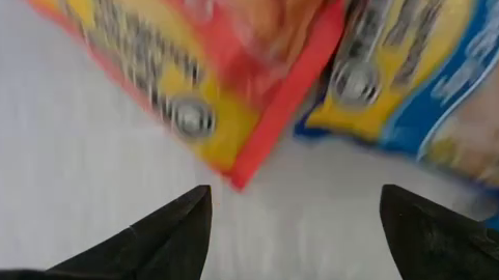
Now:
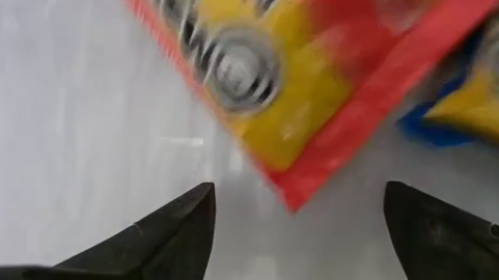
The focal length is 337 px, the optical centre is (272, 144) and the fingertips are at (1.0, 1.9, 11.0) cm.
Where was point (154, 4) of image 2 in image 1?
[129, 80]
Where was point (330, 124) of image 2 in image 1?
[251, 136]
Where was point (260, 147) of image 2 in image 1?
[213, 157]
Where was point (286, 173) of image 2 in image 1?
[232, 170]
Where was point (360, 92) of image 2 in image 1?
[265, 115]
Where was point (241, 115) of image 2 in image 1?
[196, 139]
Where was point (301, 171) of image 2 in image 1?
[240, 166]
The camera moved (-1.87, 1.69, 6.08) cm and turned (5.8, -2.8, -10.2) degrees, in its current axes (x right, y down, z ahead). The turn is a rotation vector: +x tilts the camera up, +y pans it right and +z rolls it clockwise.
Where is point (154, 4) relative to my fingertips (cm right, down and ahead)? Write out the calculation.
Match in image 1: (129, 80)
Lens distortion: small
Corrected for the turn = (129, 80) rotated by (-5.8, 2.8, 10.2) degrees = (160, 94)
Shift in y = 94 − 4 = 90 px
Pixels from centre = 94 − 144 = -50 px
Depth = (focal length × move down − pixels from centre × move ahead) / shift = (337 × 1.69 − (-50) × 6.08) / 90 = (569.53 − (-304)) / 90 = 873.53 / 90 = 9.7 cm
Right of the camera = (x − centre x) × depth / focal length = (154 − 272) × 9.7 / 337 = -3.4 cm
Down from the camera = (y − centre y) × depth / focal length = (4 − 144) × 9.7 / 337 = -4.0 cm
From the fingertips = (right, down, depth) − fingertips = (-3.4, -4.0, 9.7) − (1.0, 1.9, 11.0) = (-4.4, -5.9, -1.3) cm
Between the fingers? no
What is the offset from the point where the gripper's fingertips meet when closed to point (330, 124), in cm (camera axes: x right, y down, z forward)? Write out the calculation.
Match in image 1: (251, 136)
Lens distortion: small
Corrected for the turn = (251, 136) rotated by (-5.8, 2.8, 10.2) degrees = (266, 168)
Shift in x = 266 − 330 = -64 px
Pixels from centre = 266 − 272 = -6 px
Depth = (focal length × move right − pixels from centre × move ahead) / shift = (337 × (-1.87) − (-6) × 6.08) / (-64) = (-630.19 − (-36.48)) / (-64) = -593.71 / (-64) = 9.3 cm
Right of the camera = (x − centre x) × depth / focal length = (330 − 272) × 9.3 / 337 = 1.6 cm
Down from the camera = (y − centre y) × depth / focal length = (124 − 144) × 9.3 / 337 = -0.6 cm
From the fingertips = (right, down, depth) − fingertips = (1.6, -0.6, 9.3) − (1.0, 1.9, 11.0) = (0.6, -2.5, -1.7) cm
Between the fingers? no
